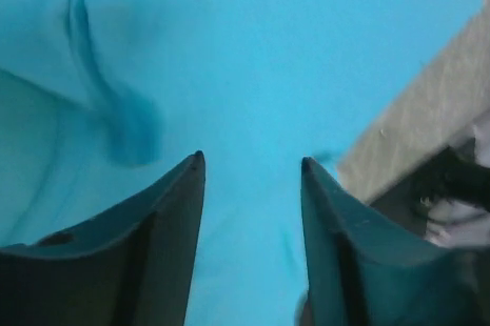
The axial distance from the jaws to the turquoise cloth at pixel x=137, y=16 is twelve centimetres.
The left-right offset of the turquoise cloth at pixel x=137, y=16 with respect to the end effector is seven centimetres to the left.
